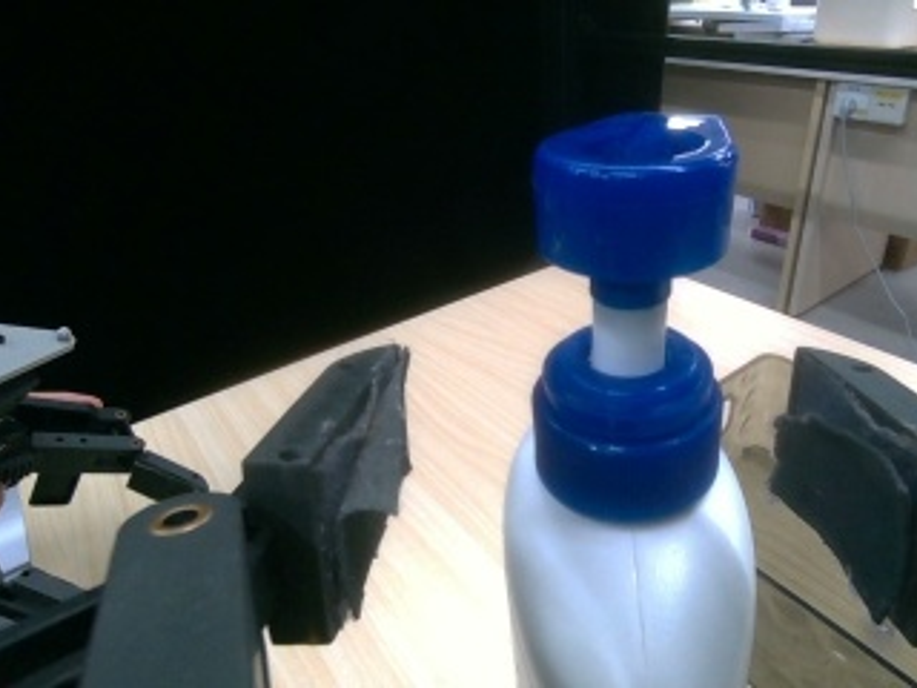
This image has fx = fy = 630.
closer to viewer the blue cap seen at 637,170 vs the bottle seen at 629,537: The blue cap.
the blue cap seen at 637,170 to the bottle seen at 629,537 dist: 0.063 m.
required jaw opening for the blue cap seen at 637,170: 0.027 m.
